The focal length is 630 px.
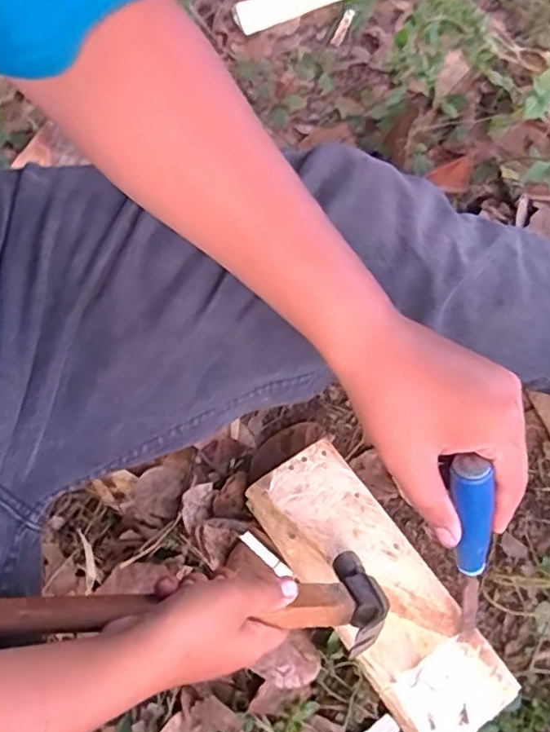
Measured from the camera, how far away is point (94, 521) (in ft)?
1.994

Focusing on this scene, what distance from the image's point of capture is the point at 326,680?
0.537 metres

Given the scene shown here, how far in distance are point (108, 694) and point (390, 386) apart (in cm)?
22.8

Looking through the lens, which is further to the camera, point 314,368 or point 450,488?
point 314,368

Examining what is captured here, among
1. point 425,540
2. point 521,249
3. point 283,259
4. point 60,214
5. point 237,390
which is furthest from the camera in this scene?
point 425,540

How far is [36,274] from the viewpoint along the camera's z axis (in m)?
0.418

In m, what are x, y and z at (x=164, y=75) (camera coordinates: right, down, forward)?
(-0.053, -0.140, 0.318)

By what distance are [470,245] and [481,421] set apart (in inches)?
9.03

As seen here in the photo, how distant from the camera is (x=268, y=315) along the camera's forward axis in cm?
46.6

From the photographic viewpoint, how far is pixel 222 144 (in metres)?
0.329

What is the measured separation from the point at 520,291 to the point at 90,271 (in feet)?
1.144

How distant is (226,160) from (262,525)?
13.79 inches

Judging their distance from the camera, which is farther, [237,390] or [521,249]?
[521,249]

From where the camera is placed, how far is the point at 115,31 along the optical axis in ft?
1.020

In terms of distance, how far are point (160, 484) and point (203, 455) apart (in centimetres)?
5.4

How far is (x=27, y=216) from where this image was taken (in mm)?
436

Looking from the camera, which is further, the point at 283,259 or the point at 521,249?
the point at 521,249

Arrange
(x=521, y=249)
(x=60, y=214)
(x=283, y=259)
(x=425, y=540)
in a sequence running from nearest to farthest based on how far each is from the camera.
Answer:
(x=283, y=259) < (x=60, y=214) < (x=521, y=249) < (x=425, y=540)

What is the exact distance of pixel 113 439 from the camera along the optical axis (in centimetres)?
44.3

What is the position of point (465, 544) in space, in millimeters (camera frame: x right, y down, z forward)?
(119, 111, 383)

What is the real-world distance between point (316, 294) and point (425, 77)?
53.7 centimetres

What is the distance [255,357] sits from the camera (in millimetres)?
480

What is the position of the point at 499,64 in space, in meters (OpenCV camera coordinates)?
(0.261, -0.347, 0.750)
